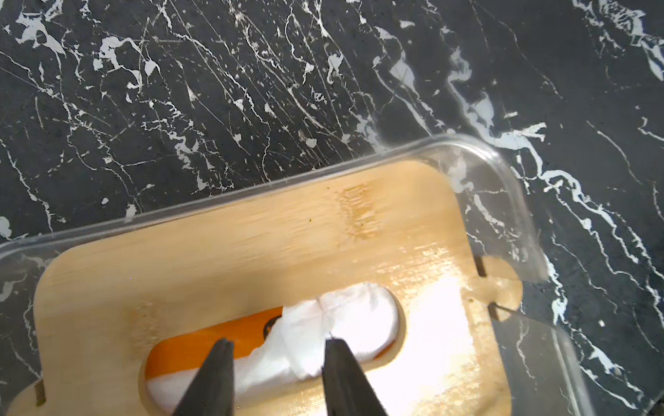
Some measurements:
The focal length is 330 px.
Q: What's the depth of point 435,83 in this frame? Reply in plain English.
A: Close to 23.5 cm.
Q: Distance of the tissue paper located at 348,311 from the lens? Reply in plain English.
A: Close to 13.6 cm.
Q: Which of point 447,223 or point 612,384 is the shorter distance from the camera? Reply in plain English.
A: Point 447,223 is closer.
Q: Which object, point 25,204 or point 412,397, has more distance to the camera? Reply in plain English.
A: Looks like point 25,204.
